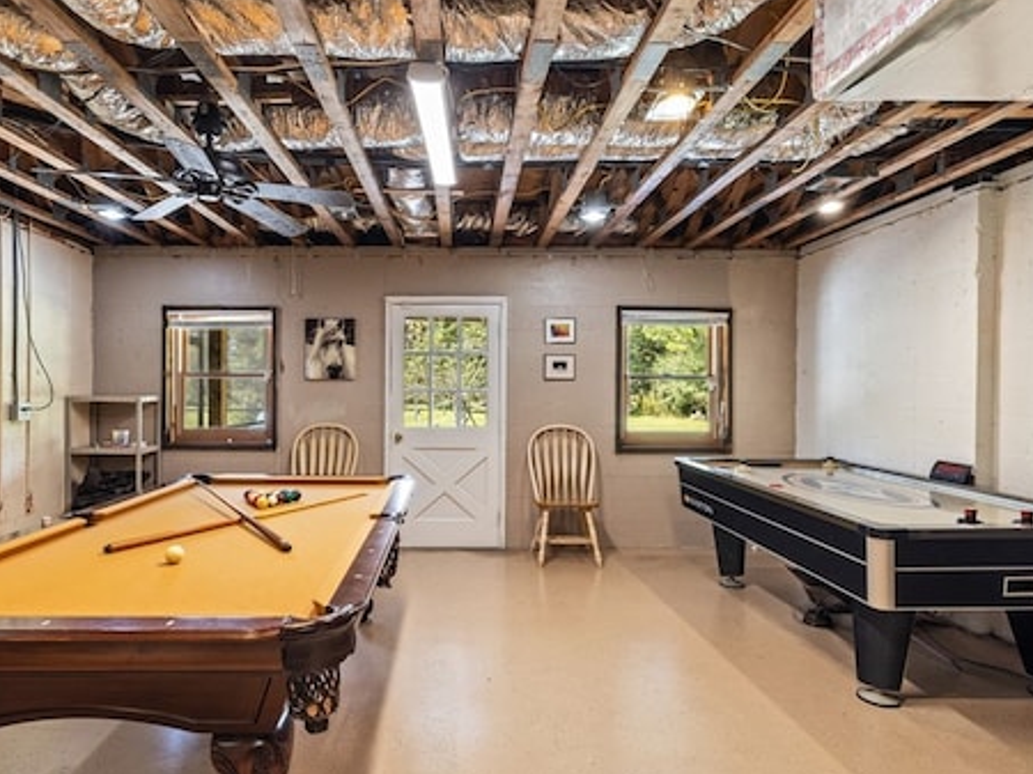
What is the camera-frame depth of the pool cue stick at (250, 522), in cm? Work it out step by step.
Edge pixels: (197, 484), (291, 551)
Real size across the view ≈ 43.8 cm
Size in the image = √((291 − 197)² + (551 − 484)²) = 115 px
Focal length ≈ 670 px
Distance = focal length × real size / size in the image = 670 × 43.8 / 115 = 255.2 cm
